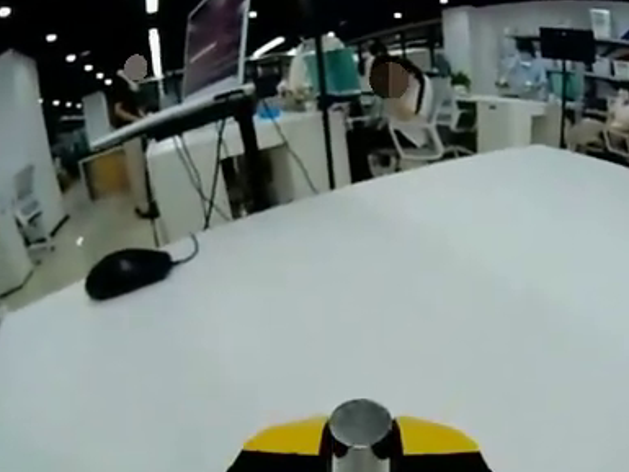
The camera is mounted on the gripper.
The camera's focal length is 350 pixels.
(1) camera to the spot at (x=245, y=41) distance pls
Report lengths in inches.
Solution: 18.8 inches
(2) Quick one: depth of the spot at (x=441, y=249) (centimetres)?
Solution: 31.9 centimetres
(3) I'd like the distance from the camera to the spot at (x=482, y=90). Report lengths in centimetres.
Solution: 468.3 centimetres
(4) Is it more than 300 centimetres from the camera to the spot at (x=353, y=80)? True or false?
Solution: false
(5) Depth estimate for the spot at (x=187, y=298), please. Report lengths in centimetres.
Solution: 30.2 centimetres
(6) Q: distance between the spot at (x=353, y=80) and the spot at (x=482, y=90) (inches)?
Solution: 164.4 inches
